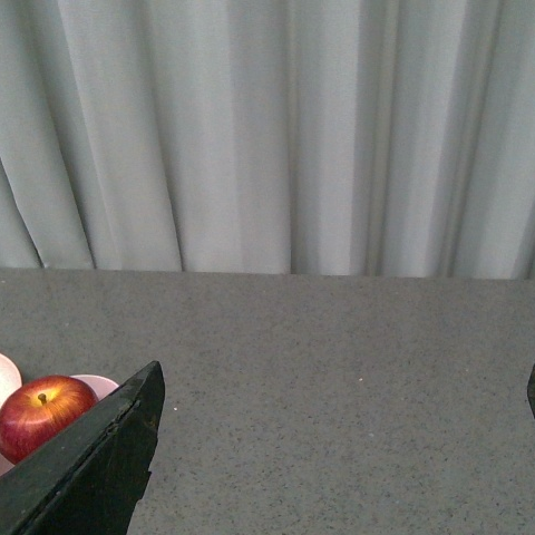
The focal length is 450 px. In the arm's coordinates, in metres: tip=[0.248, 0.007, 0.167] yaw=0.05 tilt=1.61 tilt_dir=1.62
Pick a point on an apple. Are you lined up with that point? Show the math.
Apple: pixel (40, 416)
Going straight down, the gripper lands: below the image
Error right in the image ≈ -0.220 m
Error up in the image ≈ 0.178 m
Image right, in the arm's axes = (cos(yaw), sin(yaw)) = (cos(0.05), sin(0.05)) = (0.999, 0.050)
Image up, in the arm's axes = (-sin(yaw), cos(yaw)) = (-0.050, 0.999)
Move = error right × image right + error up × image up = -0.220 × (0.999, 0.050) + 0.178 × (-0.050, 0.999) = (-0.229, 0.167) m
Target = tip + move = (0.248, 0.007) + (-0.229, 0.167) = (0.019, 0.174) m
Length of the move = √((-0.229)² + 0.167²) = 0.283 m
Lined up (within 0.02 m)? 0.283 ≥ 0.02, so no
